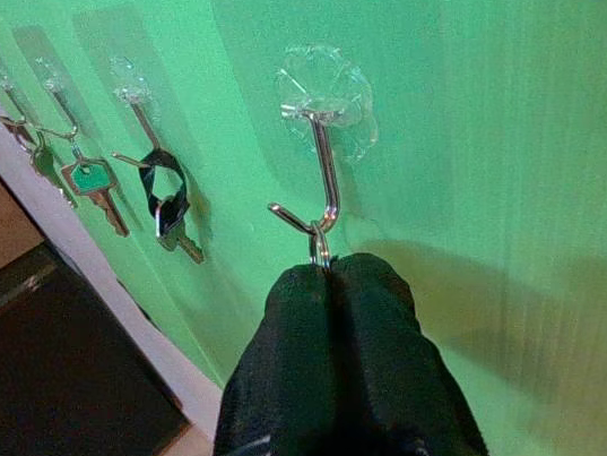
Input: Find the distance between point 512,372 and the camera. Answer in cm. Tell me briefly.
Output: Roughly 11.1 centimetres.
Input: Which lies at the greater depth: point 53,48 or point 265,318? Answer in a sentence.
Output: That's point 53,48.
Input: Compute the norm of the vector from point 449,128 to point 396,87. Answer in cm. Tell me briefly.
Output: Straight line: 1.2 centimetres.
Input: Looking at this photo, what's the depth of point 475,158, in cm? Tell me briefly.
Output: Roughly 8.2 centimetres from the viewpoint.
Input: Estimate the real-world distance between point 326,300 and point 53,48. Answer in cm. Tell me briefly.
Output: approx 17.9 centimetres
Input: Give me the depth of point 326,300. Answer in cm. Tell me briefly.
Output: About 8.4 centimetres.
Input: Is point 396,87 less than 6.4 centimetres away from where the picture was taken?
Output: No
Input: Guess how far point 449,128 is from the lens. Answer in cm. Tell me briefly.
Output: Roughly 8.2 centimetres from the viewpoint.
